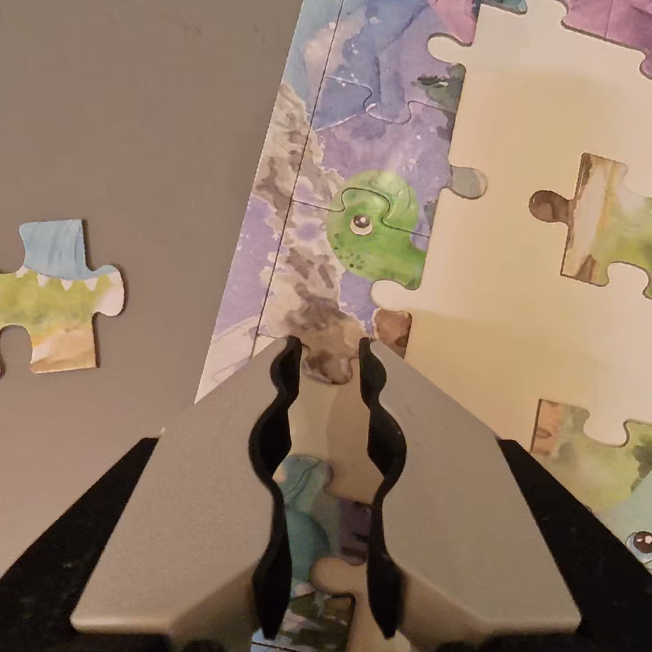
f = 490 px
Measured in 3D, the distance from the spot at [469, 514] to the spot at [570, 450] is 3.8 inches.
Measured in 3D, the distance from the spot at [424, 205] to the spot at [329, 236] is 1.3 inches.
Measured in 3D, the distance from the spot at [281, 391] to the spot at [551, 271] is 4.3 inches.
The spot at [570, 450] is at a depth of 6.1 inches.
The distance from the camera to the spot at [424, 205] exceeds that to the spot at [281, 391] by 2.4 inches.
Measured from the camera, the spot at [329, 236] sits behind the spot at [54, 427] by 0.9 inches.
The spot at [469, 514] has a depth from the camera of 3.0 inches.
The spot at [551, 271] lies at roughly 6.6 inches from the camera.
